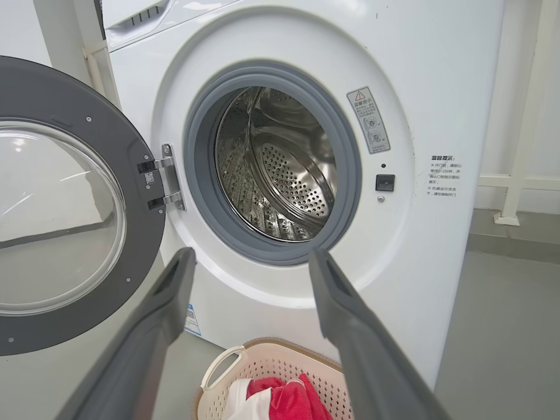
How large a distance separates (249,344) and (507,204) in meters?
1.09

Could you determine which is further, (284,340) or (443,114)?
(284,340)

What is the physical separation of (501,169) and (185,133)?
46.95 inches

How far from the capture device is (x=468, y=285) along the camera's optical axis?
3.029 feet

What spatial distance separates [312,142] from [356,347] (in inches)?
30.32

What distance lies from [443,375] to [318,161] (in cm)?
57.9

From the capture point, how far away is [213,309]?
2.142ft

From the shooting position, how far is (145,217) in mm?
535

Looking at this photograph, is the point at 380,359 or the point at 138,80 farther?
the point at 138,80

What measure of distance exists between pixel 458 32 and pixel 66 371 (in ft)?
3.34

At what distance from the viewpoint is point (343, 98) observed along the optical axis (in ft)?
1.27

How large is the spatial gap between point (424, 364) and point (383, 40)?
17.18 inches

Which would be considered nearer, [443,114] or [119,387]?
[119,387]

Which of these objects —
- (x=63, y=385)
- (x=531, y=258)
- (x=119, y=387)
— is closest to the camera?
(x=119, y=387)

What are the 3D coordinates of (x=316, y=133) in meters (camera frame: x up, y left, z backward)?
(0.199, -0.090, -0.794)

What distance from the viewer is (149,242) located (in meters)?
0.55

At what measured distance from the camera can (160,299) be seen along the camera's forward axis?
0.249 ft

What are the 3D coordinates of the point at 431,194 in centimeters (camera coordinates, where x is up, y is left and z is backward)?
(1.7, -17.3, -36.0)

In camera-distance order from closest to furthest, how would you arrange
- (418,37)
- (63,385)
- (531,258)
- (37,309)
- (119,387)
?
(119,387), (418,37), (37,309), (63,385), (531,258)

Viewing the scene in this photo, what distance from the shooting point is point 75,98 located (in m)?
0.42

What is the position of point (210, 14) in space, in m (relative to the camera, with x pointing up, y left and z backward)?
(0.277, 0.100, -0.415)

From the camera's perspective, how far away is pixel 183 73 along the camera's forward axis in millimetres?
488

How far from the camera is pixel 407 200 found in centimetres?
38.9
